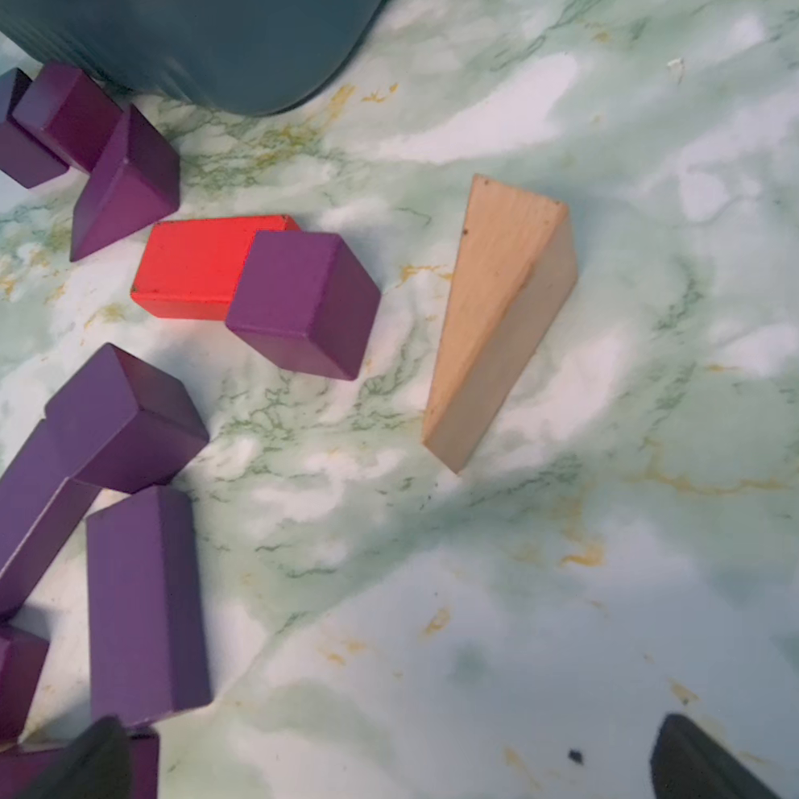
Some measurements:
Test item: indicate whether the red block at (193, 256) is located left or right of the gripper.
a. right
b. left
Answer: b.
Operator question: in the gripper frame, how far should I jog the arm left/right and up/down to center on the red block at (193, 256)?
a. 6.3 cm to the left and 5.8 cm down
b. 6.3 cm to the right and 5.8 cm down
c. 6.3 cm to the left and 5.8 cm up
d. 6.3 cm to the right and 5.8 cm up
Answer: c.
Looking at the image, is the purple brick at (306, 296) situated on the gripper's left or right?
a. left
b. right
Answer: a.
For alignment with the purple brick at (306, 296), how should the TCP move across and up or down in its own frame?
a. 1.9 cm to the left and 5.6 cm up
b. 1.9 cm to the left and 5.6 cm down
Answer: a.
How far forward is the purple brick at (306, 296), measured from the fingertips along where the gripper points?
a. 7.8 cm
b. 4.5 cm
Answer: a.
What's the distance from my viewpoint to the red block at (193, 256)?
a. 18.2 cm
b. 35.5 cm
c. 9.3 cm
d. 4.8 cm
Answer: a.
